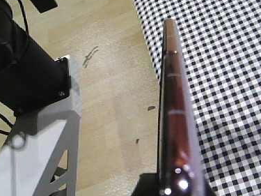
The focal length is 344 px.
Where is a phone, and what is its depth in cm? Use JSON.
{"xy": [173, 95], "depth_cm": 10.7}
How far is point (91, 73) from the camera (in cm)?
161.9
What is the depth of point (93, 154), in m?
1.39
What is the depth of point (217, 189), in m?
0.65
